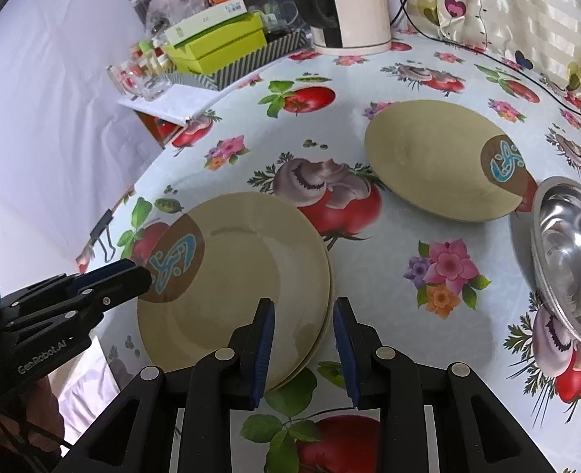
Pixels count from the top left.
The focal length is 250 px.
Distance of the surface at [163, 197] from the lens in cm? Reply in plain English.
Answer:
The surface at [163, 197] lies at roughly 25.9 cm from the camera.
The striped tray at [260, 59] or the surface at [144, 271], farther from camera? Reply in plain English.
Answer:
Of the pair the striped tray at [260, 59] and the surface at [144, 271], the one farther out is the striped tray at [260, 59].
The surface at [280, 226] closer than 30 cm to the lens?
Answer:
yes
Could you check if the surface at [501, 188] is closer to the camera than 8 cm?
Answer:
no
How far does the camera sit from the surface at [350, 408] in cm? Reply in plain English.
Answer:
Looking through the camera, the surface at [350, 408] is about 11.8 cm away.
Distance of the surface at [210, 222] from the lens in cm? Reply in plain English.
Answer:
The camera sees the surface at [210, 222] at a depth of 19.4 cm.
